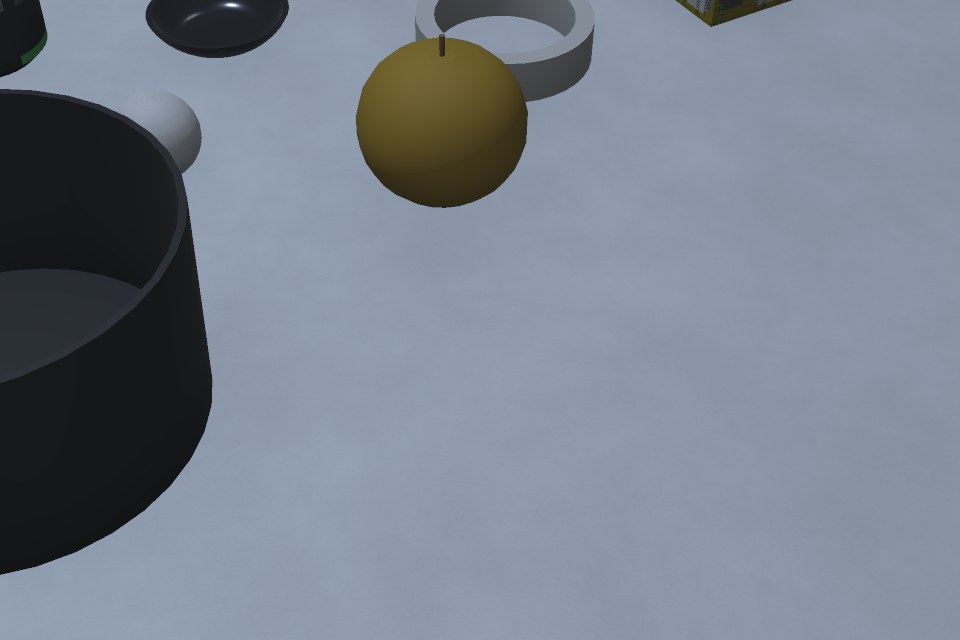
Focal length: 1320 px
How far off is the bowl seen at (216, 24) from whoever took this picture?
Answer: 731 millimetres
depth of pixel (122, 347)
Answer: 440 millimetres
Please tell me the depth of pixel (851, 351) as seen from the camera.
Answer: 562 millimetres
